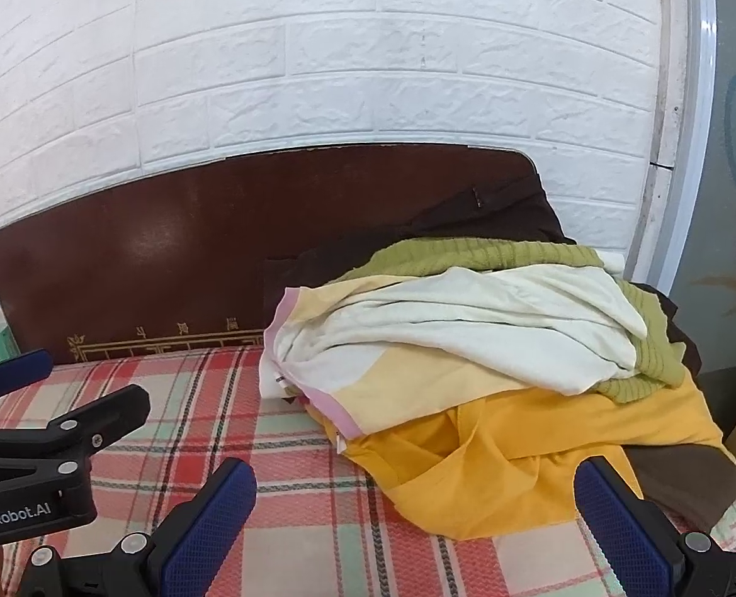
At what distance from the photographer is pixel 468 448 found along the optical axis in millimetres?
253

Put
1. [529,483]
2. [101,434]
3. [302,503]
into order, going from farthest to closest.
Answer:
[302,503], [529,483], [101,434]

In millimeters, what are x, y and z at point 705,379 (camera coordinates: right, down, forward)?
(828, 175, 673)

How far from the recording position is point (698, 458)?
243 mm

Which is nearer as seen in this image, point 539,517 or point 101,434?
point 101,434

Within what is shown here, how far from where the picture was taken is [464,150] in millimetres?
416

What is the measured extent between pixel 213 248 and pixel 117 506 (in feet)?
1.031

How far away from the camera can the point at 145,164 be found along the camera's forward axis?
41.7 centimetres

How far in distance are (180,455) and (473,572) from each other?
0.977 feet

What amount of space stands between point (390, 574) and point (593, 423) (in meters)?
0.202

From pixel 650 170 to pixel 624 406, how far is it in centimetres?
40.0

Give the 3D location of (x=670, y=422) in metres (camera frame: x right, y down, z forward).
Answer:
(0.282, 0.109, 0.267)

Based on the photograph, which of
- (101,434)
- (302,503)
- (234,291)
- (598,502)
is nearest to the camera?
(598,502)

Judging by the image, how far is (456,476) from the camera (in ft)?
0.796

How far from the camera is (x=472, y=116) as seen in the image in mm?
424

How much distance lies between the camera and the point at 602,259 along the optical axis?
0.362m

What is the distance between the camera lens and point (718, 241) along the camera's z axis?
0.497 metres

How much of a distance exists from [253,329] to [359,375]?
26.3 cm

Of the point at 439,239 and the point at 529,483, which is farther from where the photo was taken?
the point at 439,239

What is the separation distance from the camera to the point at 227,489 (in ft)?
0.285

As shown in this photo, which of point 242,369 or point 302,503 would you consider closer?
point 302,503

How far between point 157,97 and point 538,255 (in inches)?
18.67

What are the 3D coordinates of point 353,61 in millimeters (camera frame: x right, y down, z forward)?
(-25, -273, 387)
